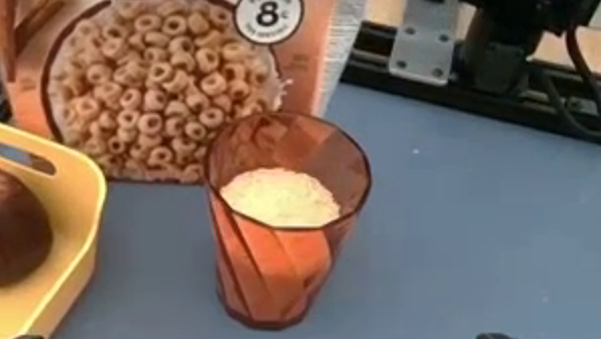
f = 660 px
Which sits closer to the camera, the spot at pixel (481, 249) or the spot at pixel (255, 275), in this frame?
the spot at pixel (255, 275)
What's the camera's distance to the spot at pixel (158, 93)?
43cm
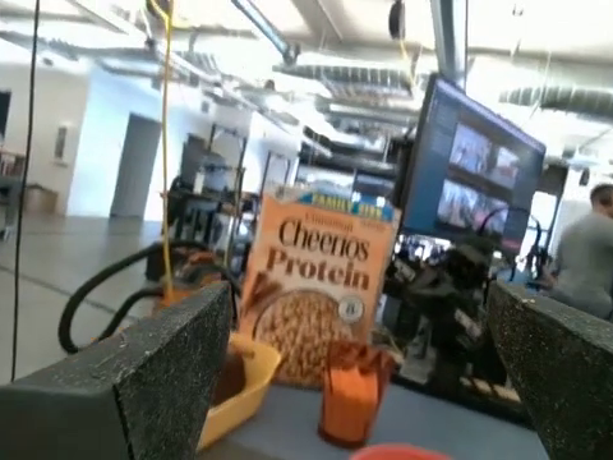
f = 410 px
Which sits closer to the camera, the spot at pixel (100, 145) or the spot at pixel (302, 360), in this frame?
the spot at pixel (302, 360)
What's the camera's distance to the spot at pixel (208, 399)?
9cm
